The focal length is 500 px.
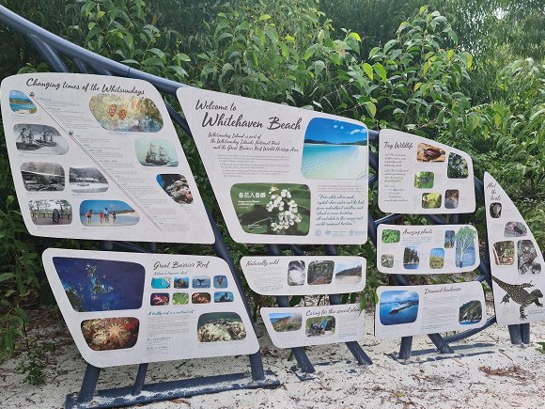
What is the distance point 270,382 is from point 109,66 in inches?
66.3

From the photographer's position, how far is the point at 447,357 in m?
2.93

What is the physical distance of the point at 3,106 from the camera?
206cm

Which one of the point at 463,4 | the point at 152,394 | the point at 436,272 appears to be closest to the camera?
the point at 152,394

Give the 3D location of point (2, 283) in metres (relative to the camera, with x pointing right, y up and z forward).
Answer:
(-1.66, -0.49, 3.14)

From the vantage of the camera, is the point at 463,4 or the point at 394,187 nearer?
the point at 394,187

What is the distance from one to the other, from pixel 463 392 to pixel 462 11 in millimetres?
3578

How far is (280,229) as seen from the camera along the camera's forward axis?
2472mm

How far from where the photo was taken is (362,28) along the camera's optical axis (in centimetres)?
479

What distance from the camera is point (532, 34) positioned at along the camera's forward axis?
926 centimetres

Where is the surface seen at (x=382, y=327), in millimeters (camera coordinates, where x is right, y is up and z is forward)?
(604, -673, 2745)

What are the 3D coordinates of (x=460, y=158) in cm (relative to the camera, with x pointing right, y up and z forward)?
(106, 26, 283)

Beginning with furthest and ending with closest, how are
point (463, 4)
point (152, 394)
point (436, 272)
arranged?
point (463, 4) > point (436, 272) > point (152, 394)

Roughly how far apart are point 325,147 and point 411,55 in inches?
44.2

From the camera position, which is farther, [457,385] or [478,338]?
[478,338]

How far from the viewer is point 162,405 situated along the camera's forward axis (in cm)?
234

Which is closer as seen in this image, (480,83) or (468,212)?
(468,212)

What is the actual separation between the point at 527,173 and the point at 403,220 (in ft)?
5.11

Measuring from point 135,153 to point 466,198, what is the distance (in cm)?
183

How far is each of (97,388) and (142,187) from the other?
1063 mm

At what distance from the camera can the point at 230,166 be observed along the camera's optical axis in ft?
7.75

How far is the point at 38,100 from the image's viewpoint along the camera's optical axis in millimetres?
2090

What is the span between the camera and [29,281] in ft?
7.98
